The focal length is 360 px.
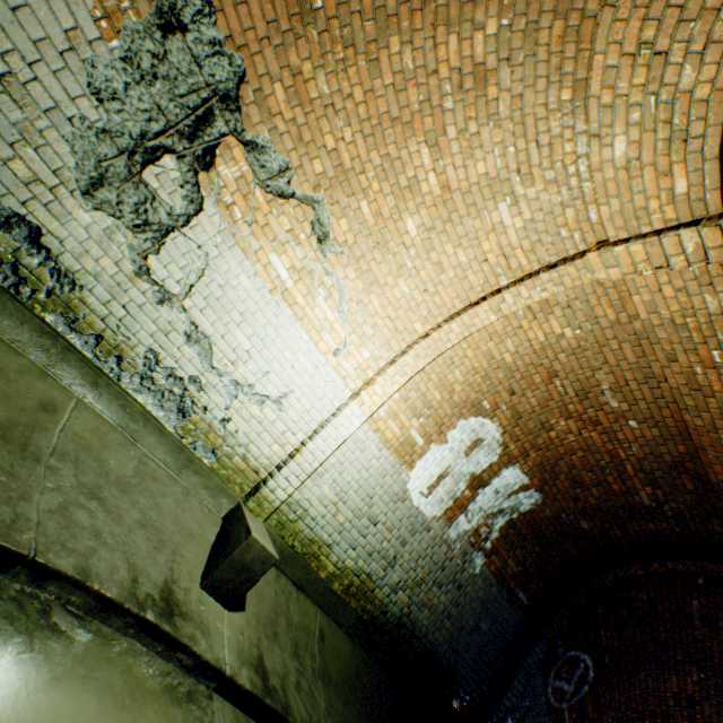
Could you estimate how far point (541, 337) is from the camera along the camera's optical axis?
4.43 m

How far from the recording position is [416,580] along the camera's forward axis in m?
4.84

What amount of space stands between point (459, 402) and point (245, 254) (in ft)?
10.5

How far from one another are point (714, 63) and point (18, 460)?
4900mm

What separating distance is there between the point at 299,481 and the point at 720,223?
4.19 metres

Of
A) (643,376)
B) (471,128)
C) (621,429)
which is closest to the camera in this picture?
(471,128)

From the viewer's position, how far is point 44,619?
173cm

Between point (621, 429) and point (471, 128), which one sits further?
point (621, 429)

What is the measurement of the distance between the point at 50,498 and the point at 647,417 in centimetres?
589

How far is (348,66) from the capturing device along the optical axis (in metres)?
3.07

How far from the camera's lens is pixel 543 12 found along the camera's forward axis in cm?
268

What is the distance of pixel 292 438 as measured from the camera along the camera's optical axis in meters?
4.03

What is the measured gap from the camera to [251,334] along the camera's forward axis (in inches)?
145

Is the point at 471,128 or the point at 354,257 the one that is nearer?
the point at 471,128

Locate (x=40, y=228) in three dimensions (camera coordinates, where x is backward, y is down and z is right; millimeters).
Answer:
(-2490, -914, -2214)

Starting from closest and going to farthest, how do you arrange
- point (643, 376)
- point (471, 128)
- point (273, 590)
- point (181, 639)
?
point (181, 639) < point (471, 128) < point (273, 590) < point (643, 376)

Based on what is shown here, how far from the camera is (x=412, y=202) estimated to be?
12.7 feet

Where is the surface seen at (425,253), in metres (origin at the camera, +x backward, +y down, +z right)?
(-4.14, -1.24, 0.73)

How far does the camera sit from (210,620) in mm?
2674

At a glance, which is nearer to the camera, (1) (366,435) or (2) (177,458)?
(2) (177,458)

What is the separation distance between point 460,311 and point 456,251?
27.9 inches

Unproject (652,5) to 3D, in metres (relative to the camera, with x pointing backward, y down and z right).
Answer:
(-2.28, -2.25, 1.83)

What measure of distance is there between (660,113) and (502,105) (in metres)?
1.19
